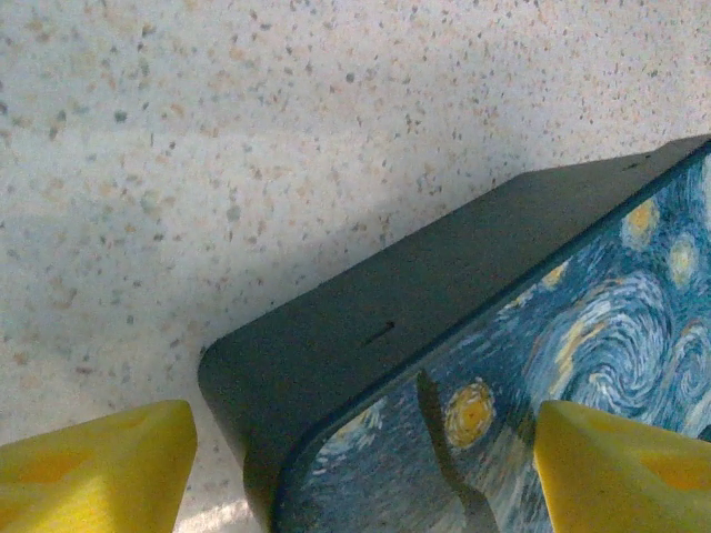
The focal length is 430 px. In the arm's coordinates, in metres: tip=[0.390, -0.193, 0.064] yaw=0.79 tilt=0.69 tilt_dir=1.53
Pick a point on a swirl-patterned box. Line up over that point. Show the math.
Swirl-patterned box: pixel (467, 334)
Going straight down, the gripper lands at: (361, 424)
Error right in the image ≈ 0.009 m
Error up in the image ≈ 0.023 m
Image right, in the arm's axes = (cos(yaw), sin(yaw)) = (cos(0.79), sin(0.79)) = (0.704, 0.710)
Image up, in the arm's axes = (-sin(yaw), cos(yaw)) = (-0.710, 0.704)
Move = error right × image right + error up × image up = 0.009 × (0.704, 0.710) + 0.023 × (-0.710, 0.704) = (-0.010, 0.023) m
Target = tip + move = (0.390, -0.193) + (-0.010, 0.023) = (0.380, -0.170) m
Length of the move = √((-0.010)² + 0.023²) = 0.025 m
Lined up before moving (within 0.02 m)? 0.025 ≥ 0.02, so no
